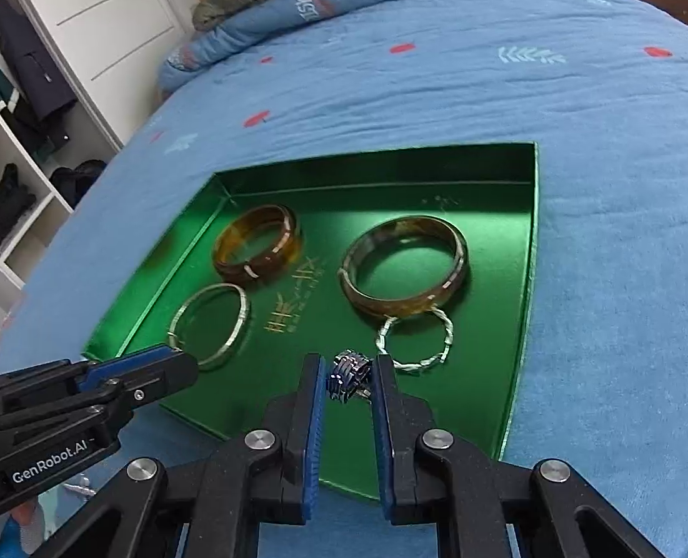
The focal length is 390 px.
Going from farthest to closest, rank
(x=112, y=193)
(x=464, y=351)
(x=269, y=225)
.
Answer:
(x=112, y=193)
(x=269, y=225)
(x=464, y=351)

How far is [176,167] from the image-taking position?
529mm

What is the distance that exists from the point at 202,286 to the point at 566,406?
0.881ft

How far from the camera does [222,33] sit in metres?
1.029

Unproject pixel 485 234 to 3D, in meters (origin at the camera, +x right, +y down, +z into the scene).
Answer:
(0.087, -0.027, 0.225)

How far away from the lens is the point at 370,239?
24.5 centimetres

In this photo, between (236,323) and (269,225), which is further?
(269,225)

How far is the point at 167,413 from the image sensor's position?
0.745ft

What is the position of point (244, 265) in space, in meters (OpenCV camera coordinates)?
(-0.072, -0.009, 0.270)

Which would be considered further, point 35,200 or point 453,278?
point 35,200

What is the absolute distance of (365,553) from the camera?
0.136 metres

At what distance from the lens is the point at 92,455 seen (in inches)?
3.93

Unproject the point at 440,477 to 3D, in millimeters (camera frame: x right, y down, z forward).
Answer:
(19, 41, 69)

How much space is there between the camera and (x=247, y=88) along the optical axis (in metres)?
0.696

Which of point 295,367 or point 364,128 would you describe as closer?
point 295,367

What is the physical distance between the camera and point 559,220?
0.210 meters

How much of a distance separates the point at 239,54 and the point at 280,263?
3.643 feet

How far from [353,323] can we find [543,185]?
6.28 inches

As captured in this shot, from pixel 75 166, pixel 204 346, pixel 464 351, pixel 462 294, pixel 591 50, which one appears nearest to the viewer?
pixel 464 351

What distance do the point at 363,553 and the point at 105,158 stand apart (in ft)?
5.612

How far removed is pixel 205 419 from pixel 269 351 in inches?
2.34

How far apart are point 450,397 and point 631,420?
8.8 centimetres

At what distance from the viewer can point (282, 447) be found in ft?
0.248
